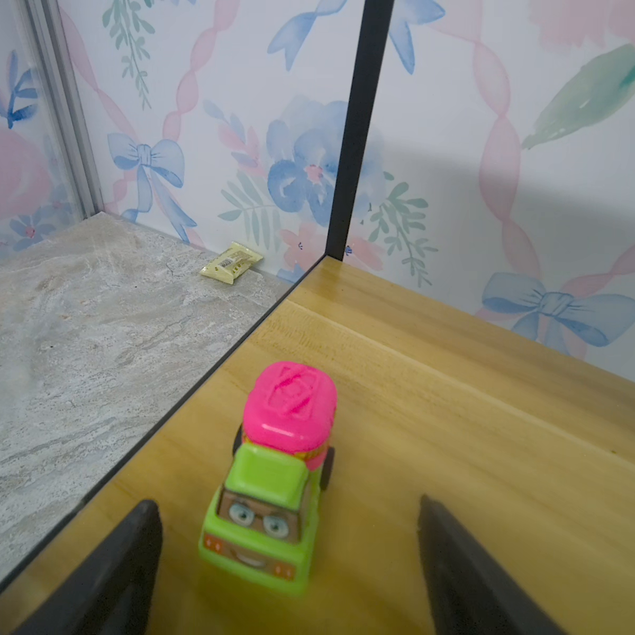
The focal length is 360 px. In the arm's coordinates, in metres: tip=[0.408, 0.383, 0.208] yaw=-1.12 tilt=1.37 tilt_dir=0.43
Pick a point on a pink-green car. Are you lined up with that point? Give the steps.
Pink-green car: at (272, 477)
Where the gripper would land if lowered straight down: (285, 520)
Gap right in the picture ≈ -0.005 m
Gap up in the picture ≈ 0.004 m
Picture right, in the arm's axes = (cos(yaw), sin(yaw)) = (cos(-1.12), sin(-1.12)) = (0.436, -0.900)
Picture up, in the arm's axes = (-sin(yaw), cos(yaw)) = (0.900, 0.436)
Move = gap right · picture right + gap up · picture up = -0.005 · (0.436, -0.900) + 0.004 · (0.900, 0.436) = (0.001, 0.006) m
New position = tip + move = (0.408, 0.383) + (0.001, 0.006) = (0.409, 0.389) m
Length of the move = √(0.001² + 0.006²) = 0.006 m
Lined up (within 0.02 m)? 0.006 < 0.02, so yes
